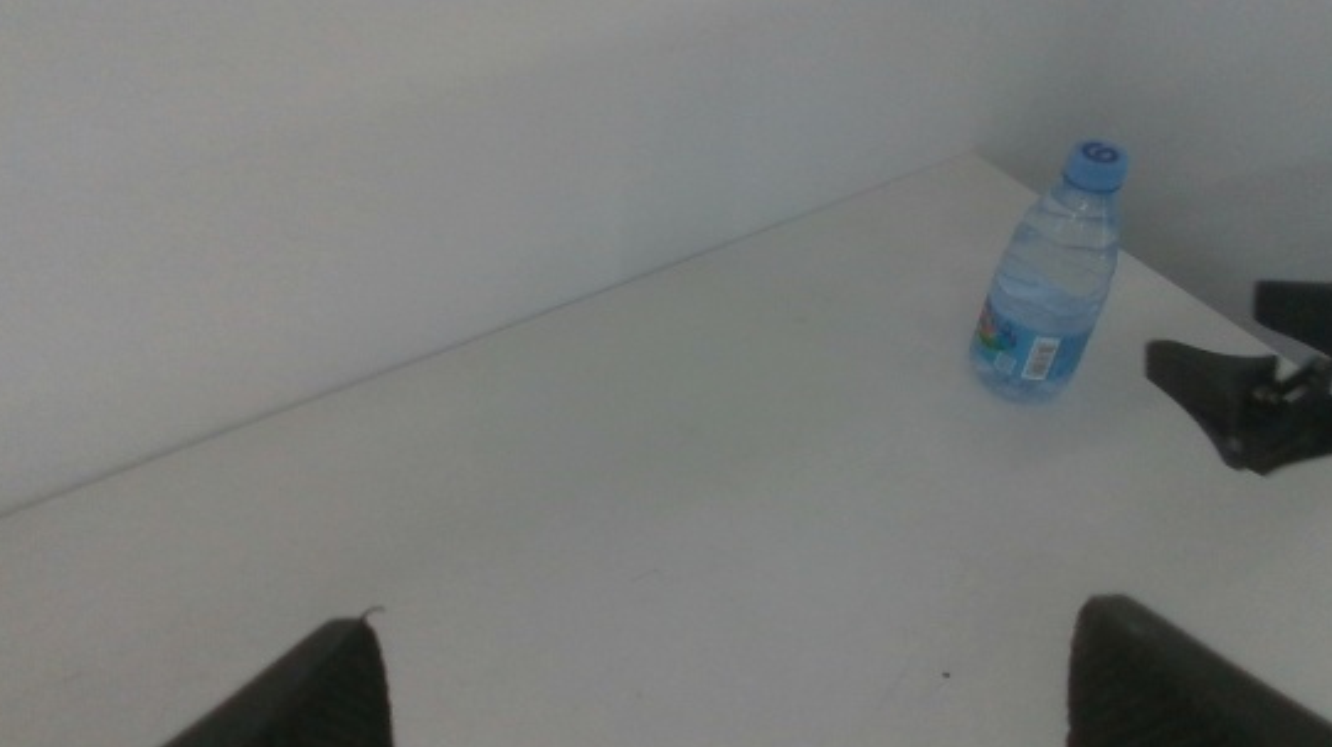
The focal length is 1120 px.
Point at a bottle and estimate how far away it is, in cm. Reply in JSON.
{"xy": [1056, 265], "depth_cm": 62.4}
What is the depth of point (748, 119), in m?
0.740
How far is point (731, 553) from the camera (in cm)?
61.1
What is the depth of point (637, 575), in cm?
60.0
